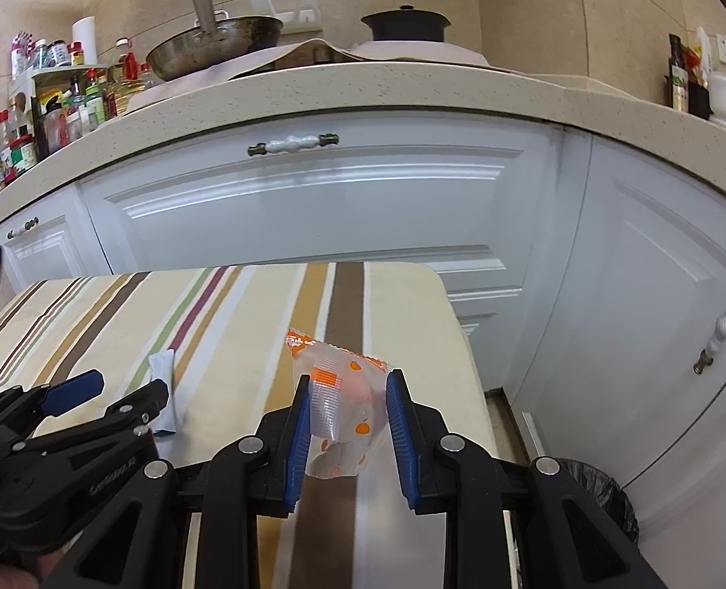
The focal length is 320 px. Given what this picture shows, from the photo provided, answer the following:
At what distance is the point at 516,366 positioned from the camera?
676mm

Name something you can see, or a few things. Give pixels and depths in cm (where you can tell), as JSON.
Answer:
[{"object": "black-lined trash bin", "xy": [601, 497]}, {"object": "speckled countertop", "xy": [398, 92], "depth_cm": 34.3}]

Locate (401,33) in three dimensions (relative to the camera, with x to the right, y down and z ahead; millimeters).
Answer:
(85, -539, 491)

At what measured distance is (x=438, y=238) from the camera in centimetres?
49.4

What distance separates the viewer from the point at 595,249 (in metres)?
0.39

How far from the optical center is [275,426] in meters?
0.09

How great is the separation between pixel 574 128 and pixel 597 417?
453mm

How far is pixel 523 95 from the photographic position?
13.50 inches

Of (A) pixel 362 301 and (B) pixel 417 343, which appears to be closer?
(B) pixel 417 343

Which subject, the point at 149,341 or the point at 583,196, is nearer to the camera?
the point at 149,341

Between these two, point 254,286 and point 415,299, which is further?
point 254,286

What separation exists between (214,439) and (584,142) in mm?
572

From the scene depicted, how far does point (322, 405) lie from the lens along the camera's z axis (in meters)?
0.12

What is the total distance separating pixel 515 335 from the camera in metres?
0.64

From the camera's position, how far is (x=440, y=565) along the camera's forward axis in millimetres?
107

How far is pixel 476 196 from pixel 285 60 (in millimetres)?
351

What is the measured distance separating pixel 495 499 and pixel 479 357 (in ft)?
2.17

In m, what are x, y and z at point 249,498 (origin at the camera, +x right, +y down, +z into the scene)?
(-0.026, 0.047, 0.059)
